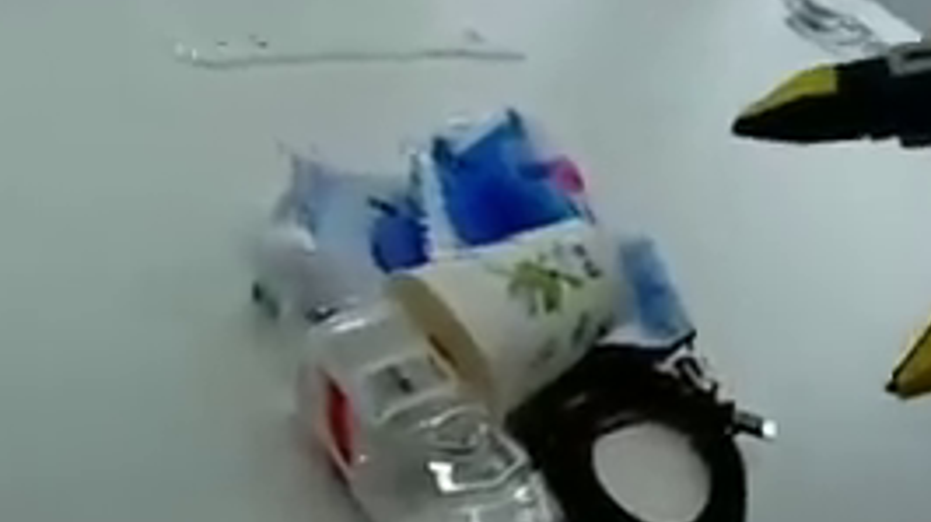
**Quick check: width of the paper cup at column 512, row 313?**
5.5 centimeters

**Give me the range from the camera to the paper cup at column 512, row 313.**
27.4 centimeters

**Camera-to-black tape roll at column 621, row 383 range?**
35.3 centimeters

